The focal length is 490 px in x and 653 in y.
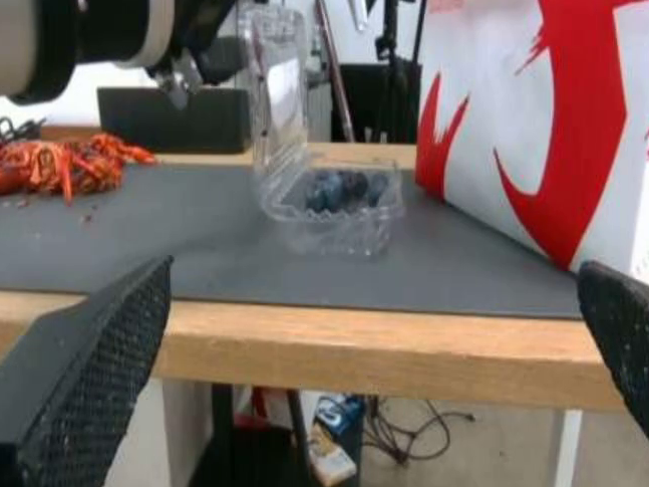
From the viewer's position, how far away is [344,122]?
8.868 feet

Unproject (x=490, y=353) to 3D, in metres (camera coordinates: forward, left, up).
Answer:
(0.245, -0.084, -0.042)

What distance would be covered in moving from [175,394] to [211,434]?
10.82 inches

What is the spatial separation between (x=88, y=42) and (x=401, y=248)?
24.7 centimetres

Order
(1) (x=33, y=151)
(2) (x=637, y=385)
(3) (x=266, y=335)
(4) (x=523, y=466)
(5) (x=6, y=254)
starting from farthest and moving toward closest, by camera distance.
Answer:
1. (4) (x=523, y=466)
2. (1) (x=33, y=151)
3. (5) (x=6, y=254)
4. (3) (x=266, y=335)
5. (2) (x=637, y=385)

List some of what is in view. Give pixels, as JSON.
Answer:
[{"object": "container", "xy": [337, 203]}, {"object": "lid", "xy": [277, 76]}]

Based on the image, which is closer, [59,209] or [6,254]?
[6,254]

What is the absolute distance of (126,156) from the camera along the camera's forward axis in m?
0.678

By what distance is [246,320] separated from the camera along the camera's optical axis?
27.9 centimetres

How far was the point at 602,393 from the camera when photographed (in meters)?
0.237

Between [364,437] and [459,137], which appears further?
[364,437]

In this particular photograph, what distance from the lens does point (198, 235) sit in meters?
0.405

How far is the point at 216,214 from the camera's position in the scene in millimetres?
466

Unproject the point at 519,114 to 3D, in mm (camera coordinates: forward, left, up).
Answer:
(361, -146, 72)

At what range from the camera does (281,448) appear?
1.354 metres

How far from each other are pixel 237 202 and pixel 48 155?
0.809ft

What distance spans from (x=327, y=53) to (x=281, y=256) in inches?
94.04

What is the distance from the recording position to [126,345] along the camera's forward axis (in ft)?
0.320
